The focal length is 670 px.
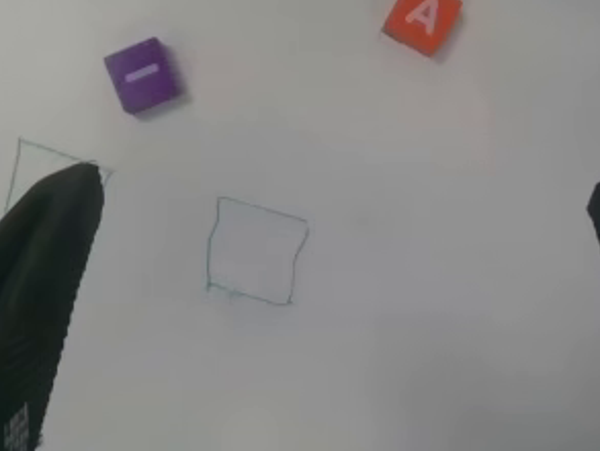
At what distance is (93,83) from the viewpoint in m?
0.35

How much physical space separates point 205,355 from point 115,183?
4.11 inches

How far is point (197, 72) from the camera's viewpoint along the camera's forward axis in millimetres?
353

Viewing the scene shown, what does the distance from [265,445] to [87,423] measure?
0.321 ft

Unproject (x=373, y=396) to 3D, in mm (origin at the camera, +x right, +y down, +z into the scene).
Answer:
(40, 93, 362)

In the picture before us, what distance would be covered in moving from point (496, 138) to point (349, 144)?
79mm

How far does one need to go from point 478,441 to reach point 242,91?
9.00 inches

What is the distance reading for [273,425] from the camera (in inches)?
14.25

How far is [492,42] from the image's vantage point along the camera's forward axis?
35.5 centimetres

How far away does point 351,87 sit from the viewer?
355 millimetres

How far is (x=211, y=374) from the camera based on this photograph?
36.0 cm

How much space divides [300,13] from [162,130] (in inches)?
3.77

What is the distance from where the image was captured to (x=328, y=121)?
355 millimetres

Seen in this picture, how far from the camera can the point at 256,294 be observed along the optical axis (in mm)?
359

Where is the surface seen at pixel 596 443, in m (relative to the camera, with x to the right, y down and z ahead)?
(0.163, 0.119, 0.365)

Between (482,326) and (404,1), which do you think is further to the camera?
(482,326)

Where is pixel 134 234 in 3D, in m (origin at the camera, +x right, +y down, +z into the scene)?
(-0.089, 0.005, 0.356)

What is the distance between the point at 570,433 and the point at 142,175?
0.27 m

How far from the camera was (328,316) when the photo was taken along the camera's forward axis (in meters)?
0.36
